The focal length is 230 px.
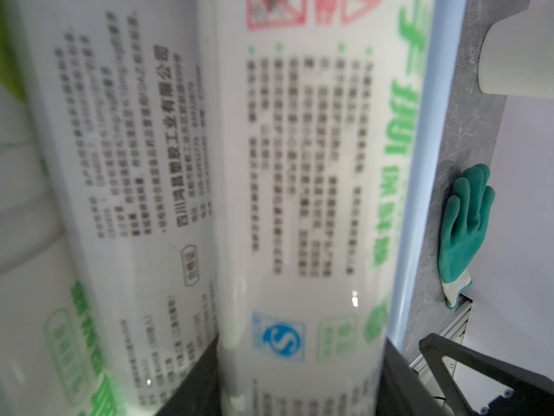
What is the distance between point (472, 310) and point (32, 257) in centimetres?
65.5

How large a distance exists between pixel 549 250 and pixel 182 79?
1.773ft

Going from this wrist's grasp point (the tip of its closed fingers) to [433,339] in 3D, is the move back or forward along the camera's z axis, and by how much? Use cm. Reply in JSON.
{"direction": "forward", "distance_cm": 4.8}

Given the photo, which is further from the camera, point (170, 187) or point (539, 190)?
point (539, 190)

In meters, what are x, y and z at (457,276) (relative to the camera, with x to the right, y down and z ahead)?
(0.279, 0.098, 0.340)

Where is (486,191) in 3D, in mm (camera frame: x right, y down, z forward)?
(290, -21, 301)

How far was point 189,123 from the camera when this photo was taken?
0.228 feet

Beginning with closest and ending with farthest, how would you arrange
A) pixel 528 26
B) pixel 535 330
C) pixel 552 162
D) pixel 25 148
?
1. pixel 25 148
2. pixel 528 26
3. pixel 552 162
4. pixel 535 330

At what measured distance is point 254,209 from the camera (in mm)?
49

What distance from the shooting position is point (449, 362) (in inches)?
5.65

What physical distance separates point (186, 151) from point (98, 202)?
0.025 metres

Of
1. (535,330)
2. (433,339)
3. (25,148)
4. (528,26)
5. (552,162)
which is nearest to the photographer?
(25,148)

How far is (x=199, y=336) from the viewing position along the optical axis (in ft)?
0.292

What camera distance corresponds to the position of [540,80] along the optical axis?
0.655 feet

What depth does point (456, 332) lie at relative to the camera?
0.460 meters

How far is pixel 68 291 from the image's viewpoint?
7.0 centimetres

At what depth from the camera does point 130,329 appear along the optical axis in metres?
0.076

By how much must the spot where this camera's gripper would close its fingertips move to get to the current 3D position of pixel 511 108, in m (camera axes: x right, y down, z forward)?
(0.345, -0.189, 0.227)

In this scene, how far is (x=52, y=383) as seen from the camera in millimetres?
73

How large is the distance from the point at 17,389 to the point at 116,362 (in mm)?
21

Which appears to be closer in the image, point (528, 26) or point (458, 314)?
point (528, 26)

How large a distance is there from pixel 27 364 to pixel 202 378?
0.046 m

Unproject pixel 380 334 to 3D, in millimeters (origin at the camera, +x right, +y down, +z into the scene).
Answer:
(27, 31, 59)

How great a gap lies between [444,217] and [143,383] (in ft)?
1.058

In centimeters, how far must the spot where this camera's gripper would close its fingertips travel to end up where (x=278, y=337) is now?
4.7

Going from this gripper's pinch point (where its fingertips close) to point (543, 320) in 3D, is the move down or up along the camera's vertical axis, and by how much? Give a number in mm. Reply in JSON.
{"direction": "down", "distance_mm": 132}

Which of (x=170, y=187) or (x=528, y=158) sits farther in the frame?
(x=528, y=158)
